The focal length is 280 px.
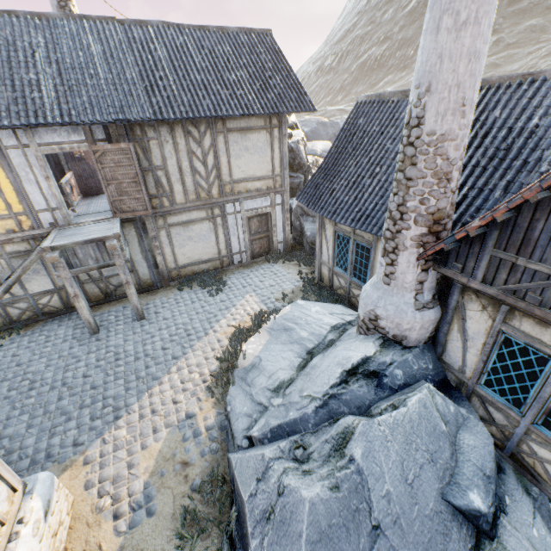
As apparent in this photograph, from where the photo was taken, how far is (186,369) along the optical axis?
7289 mm

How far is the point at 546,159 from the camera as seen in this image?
182 inches

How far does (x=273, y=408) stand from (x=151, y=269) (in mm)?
7536

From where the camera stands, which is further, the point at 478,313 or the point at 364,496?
the point at 478,313

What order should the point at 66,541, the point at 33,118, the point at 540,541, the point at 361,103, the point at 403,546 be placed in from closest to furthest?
the point at 403,546 → the point at 540,541 → the point at 66,541 → the point at 33,118 → the point at 361,103

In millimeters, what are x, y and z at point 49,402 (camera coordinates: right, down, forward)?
(-5454, 3065, 6648)

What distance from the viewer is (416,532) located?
11.6ft

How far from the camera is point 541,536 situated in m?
4.04

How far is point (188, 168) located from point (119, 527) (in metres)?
9.47

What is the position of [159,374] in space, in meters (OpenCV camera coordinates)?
(-3.03, 2.58, 7.21)

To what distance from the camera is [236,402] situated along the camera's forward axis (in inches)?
232

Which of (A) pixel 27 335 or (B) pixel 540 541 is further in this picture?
(A) pixel 27 335

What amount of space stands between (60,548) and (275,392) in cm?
406

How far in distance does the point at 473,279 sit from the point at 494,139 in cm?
311

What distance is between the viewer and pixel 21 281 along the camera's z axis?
8.84 m

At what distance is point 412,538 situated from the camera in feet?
11.4

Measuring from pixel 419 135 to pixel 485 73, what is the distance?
67.8 metres

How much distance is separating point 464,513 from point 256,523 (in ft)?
9.47

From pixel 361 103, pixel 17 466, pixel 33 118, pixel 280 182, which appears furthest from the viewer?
pixel 280 182

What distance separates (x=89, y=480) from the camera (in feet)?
16.7

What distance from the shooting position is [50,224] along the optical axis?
858 cm

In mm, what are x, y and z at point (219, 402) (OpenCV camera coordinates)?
(-1275, 2915, 6324)

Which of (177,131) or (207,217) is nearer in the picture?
(177,131)
